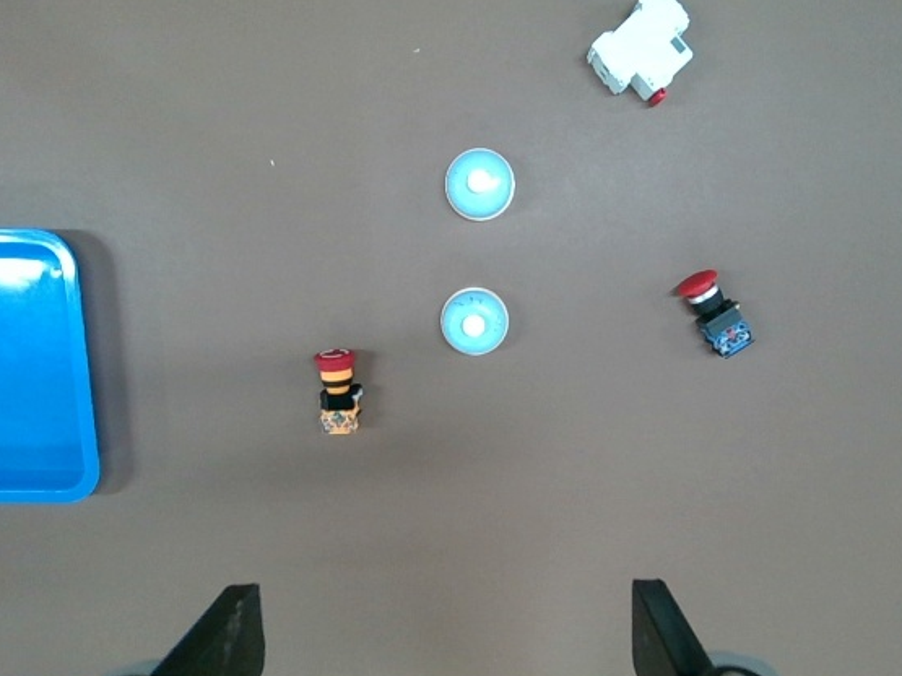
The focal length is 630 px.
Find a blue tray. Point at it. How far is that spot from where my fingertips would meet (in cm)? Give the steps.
Where the fingertips would meet: at (446, 594), depth ≈ 16.4 cm
Blue tray: at (31, 444), depth ≈ 63.0 cm
Forward = object depth - fingertip depth = 63.0 - 16.4 = 46.6 cm
Right of the fingertips ≈ -45.1 cm
Down from the fingertips ≈ 2.1 cm
Total distance = √(forward² + right² + down²) = √(46.6² + (-45.1)² + 2.1²) = 64.9 cm
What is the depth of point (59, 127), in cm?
57.6
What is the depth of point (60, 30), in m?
0.561
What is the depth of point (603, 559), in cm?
64.8
